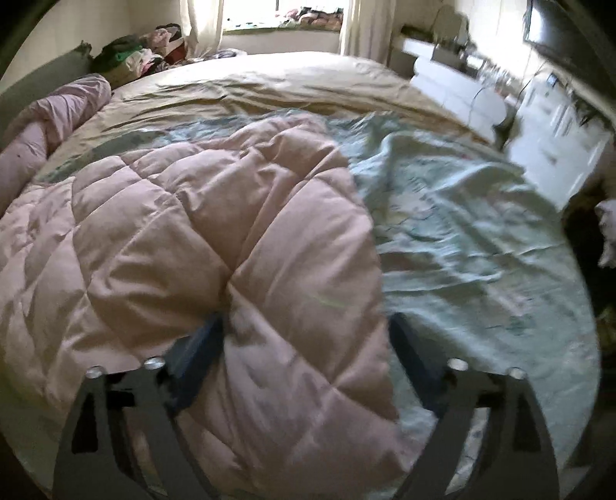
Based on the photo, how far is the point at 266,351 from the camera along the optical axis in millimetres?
87

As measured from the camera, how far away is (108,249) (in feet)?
0.317

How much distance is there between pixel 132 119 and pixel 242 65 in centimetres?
62.6

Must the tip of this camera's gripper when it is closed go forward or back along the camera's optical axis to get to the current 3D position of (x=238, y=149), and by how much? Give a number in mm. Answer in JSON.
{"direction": "forward", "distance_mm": 35}

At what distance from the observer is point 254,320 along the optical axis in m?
0.096

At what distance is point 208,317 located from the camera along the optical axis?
0.098m

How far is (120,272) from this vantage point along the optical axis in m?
0.091

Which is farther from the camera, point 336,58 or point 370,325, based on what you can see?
point 336,58

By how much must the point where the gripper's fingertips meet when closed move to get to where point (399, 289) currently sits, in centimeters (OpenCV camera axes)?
(7.7, -0.6, 5.6)

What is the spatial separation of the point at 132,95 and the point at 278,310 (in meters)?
1.334

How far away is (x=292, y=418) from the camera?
0.233 feet

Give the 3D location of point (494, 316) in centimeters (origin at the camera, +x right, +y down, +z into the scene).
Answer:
(18.8, 6.4, 17.4)

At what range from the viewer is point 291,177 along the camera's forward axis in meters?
0.140

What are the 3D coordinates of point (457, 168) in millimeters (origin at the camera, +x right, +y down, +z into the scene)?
(247, -138, 309)

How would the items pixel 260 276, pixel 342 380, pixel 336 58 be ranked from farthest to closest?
pixel 336 58 → pixel 260 276 → pixel 342 380

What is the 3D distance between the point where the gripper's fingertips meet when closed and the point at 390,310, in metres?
0.078

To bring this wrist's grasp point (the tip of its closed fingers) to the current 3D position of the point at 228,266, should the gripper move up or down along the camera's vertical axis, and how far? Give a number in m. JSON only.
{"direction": "up", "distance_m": 0.029}

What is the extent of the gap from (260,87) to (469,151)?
537mm

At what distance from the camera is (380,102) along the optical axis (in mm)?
483

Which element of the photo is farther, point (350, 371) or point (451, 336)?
point (451, 336)

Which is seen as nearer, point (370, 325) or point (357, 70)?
point (370, 325)

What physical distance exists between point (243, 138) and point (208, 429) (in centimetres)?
20.1

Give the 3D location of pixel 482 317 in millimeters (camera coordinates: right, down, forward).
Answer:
(170, 62, 175)

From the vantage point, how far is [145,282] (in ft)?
0.309

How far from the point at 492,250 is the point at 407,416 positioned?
0.218m

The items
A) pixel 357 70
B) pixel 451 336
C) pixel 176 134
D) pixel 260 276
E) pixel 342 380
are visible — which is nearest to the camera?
pixel 342 380

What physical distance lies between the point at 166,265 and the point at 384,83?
86.7 centimetres
